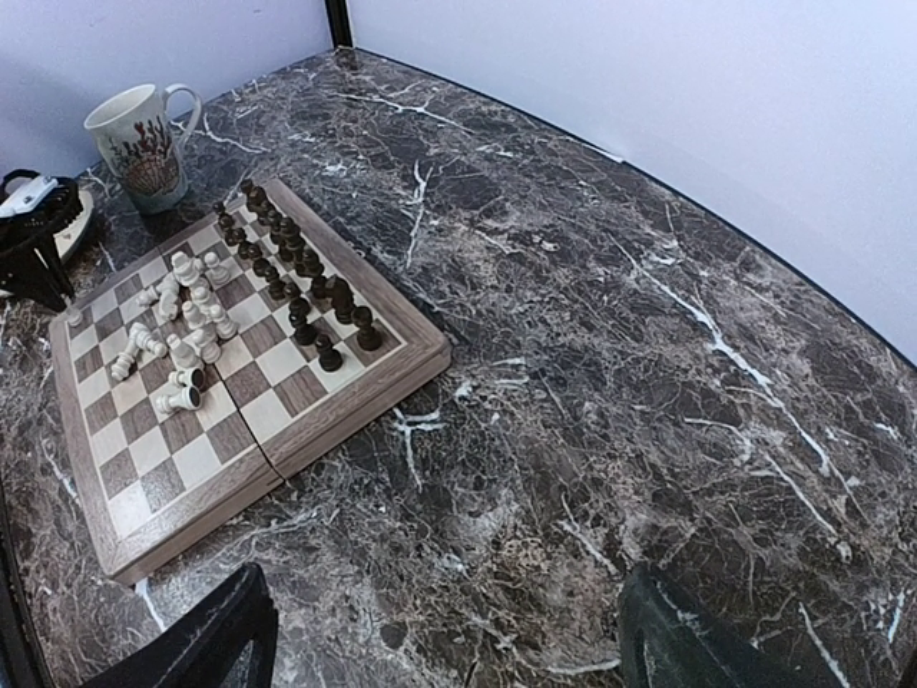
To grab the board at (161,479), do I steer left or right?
Should be left.
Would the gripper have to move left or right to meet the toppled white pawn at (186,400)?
I'm going with left.
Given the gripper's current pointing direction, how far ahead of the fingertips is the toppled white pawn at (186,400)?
About 19.5 centimeters along the axis.
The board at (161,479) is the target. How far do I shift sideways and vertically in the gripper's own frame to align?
It's 19.1 centimeters left and 11.5 centimeters down in the gripper's frame.
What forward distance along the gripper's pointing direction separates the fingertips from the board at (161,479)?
Still 15.4 centimeters.
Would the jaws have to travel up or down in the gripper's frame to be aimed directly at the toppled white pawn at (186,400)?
Shift down.
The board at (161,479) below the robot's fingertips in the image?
No.
